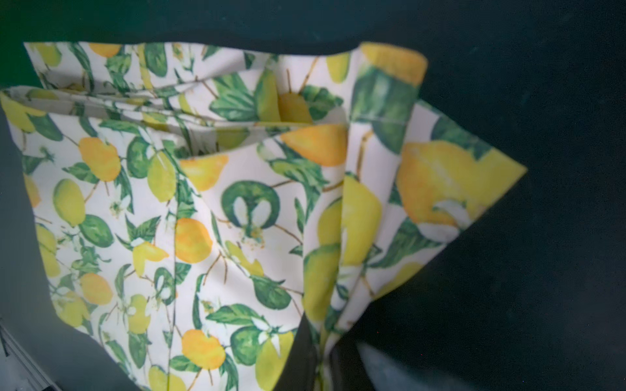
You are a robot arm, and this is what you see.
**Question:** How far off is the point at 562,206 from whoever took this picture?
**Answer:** 6.2 cm.

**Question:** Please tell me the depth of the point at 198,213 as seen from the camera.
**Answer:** Roughly 11.2 cm.

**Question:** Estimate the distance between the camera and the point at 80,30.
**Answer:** Looks like 14.7 cm.

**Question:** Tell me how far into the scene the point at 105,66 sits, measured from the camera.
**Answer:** Roughly 13.0 cm from the viewpoint.

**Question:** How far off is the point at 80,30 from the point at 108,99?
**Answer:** The distance is about 7.0 cm.

